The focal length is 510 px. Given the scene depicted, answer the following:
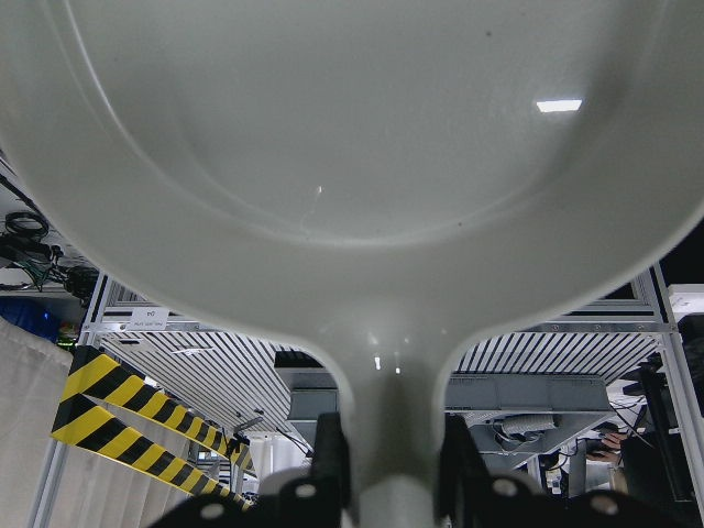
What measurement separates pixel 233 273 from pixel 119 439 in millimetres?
1180

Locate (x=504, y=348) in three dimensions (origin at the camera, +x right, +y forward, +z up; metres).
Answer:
(0.315, 1.077, -0.177)

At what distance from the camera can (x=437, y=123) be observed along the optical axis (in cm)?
19.2

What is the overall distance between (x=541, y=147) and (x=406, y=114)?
2.02 inches

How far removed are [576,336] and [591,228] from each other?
922 millimetres

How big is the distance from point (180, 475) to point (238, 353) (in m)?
0.601

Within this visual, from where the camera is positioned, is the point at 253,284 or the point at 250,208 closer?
the point at 253,284

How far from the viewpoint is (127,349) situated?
114.5 cm

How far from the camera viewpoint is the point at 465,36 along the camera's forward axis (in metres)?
0.181

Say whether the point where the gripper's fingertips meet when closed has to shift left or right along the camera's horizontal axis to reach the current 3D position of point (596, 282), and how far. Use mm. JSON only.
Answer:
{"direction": "right", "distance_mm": 56}

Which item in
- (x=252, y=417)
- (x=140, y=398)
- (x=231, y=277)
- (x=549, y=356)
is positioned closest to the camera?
(x=231, y=277)

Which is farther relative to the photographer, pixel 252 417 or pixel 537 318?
pixel 252 417

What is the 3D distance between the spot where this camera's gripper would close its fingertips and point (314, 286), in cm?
5.8

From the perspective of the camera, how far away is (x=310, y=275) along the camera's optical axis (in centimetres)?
17.8

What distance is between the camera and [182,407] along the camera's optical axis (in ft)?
4.915

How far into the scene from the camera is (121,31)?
0.576ft

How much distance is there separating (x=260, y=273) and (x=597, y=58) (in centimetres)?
13.9

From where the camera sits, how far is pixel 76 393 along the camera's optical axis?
1.015 m

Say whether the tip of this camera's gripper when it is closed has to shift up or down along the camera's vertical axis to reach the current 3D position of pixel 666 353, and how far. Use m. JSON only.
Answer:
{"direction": "down", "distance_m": 0.112}

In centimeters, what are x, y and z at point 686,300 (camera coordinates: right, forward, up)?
(66.7, 102.2, -7.4)

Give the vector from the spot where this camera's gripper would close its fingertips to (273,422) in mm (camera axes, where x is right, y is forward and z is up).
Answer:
(-294, 1626, -497)

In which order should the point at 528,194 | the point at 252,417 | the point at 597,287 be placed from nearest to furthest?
the point at 597,287 → the point at 528,194 → the point at 252,417

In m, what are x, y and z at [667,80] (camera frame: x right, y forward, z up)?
(0.099, 0.161, 0.058)

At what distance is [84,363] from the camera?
3.411 ft

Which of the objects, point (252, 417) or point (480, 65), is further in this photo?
point (252, 417)

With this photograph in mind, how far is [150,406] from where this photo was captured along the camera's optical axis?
1302 mm

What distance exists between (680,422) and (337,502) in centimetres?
101.0
